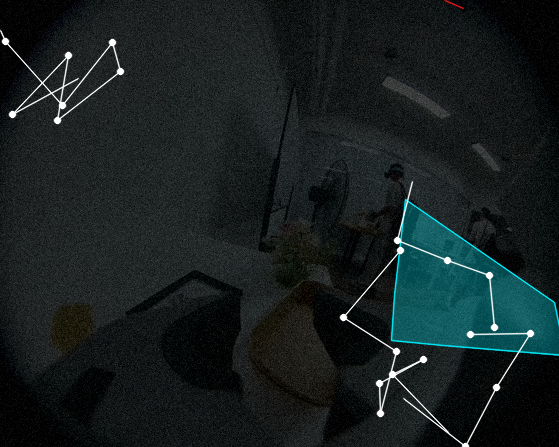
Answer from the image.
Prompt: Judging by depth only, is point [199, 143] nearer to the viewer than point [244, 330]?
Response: no

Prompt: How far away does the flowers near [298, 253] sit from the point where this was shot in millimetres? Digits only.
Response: 273

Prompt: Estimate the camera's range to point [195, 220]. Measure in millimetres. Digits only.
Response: 603

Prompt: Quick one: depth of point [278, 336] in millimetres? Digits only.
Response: 145

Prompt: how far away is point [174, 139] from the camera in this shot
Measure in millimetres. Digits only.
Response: 359

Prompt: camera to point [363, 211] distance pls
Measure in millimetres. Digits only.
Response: 2024

